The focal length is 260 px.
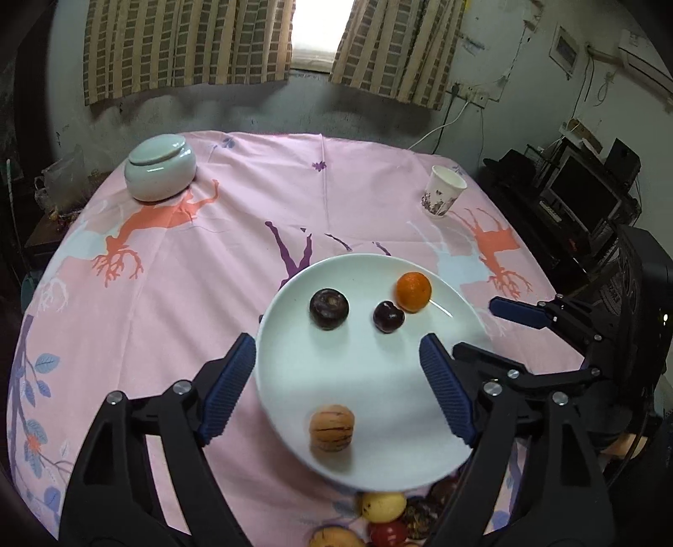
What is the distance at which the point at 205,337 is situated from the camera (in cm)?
23.3

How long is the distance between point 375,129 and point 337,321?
1.024m

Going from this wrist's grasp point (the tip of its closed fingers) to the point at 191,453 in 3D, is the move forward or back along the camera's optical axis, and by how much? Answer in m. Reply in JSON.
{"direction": "back", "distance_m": 0.084}

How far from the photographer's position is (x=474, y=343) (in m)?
0.266

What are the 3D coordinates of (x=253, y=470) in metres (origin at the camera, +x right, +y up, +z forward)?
(-0.070, -0.172, 0.160)

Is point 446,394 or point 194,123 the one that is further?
point 194,123

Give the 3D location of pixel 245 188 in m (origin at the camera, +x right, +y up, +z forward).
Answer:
(-0.153, 0.133, 0.405)

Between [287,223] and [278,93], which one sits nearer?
[287,223]

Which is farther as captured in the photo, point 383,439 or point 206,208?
point 206,208

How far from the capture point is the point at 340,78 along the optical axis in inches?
29.29

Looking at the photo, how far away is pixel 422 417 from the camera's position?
0.711 ft

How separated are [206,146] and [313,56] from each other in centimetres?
65.5

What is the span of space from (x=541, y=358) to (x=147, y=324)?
0.523m

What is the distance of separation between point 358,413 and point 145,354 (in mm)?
221

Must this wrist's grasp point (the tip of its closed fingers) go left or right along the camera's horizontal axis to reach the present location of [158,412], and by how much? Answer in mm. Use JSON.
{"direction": "left", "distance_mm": 57}

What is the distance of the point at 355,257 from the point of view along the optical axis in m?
0.302

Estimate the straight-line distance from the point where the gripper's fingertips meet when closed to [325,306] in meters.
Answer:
0.127

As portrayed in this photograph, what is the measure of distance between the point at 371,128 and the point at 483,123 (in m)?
0.605

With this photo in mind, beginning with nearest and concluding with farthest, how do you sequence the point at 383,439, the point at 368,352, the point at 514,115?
the point at 383,439
the point at 368,352
the point at 514,115

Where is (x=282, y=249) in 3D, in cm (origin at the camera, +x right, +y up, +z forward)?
(-7.1, 2.3, 33.0)

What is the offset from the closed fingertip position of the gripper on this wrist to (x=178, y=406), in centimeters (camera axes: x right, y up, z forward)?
(-5.0, -1.0, -6.8)

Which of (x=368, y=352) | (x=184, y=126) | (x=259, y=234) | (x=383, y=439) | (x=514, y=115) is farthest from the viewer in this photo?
(x=514, y=115)

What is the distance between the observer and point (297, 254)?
0.328 meters

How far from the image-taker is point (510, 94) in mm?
868

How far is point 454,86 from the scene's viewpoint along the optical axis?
2.852 feet

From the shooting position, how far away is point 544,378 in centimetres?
10.1

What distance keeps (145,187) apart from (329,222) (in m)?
0.311
